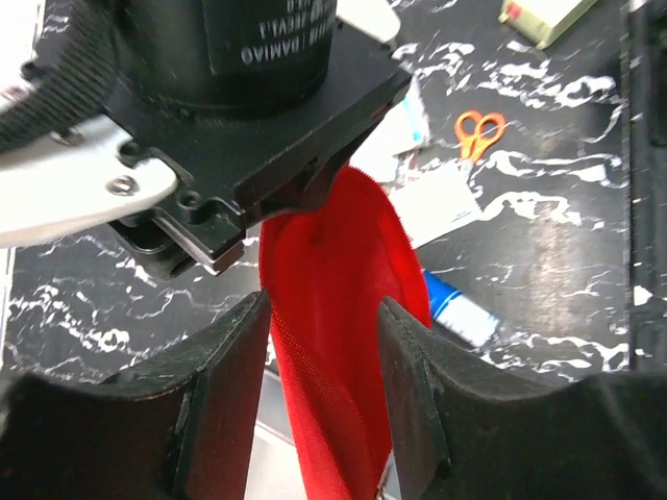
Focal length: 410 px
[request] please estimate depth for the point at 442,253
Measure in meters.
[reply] 0.38 meters
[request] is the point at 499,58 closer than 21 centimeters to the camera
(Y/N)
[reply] N
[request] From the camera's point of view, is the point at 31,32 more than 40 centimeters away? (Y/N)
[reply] Y
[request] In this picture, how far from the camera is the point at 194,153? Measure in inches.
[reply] 4 inches
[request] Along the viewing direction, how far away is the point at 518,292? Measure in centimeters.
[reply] 36 centimeters
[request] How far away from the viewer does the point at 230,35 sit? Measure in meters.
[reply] 0.08 meters
